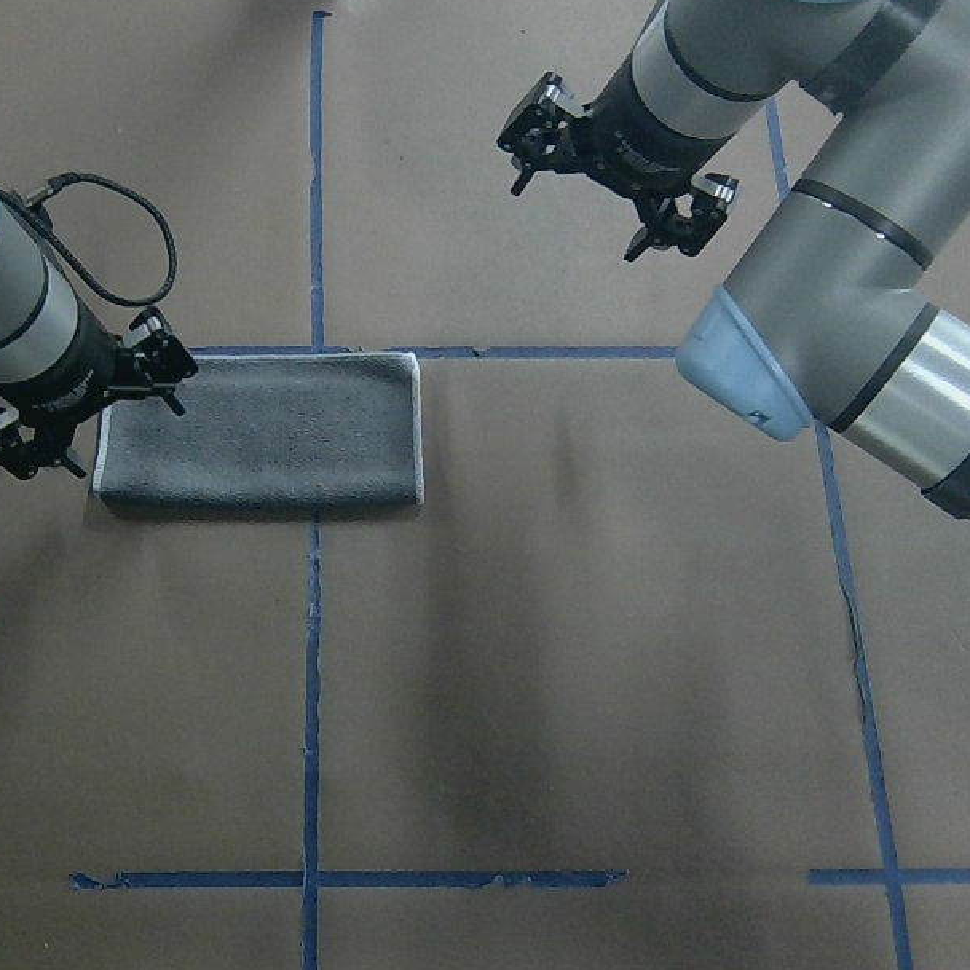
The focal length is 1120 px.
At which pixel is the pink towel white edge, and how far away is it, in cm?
(260, 428), 86.2 cm
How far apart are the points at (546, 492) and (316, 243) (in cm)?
28.4
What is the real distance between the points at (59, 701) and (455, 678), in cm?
28.3
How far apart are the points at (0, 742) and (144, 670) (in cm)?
11.1
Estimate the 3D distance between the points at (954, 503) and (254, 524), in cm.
47.9
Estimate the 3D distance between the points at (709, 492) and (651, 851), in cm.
27.2
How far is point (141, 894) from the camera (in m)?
0.753
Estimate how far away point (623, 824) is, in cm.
77.0
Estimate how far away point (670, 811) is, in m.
0.774
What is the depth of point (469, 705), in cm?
79.8
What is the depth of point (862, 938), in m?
0.743
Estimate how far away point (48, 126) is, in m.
0.974
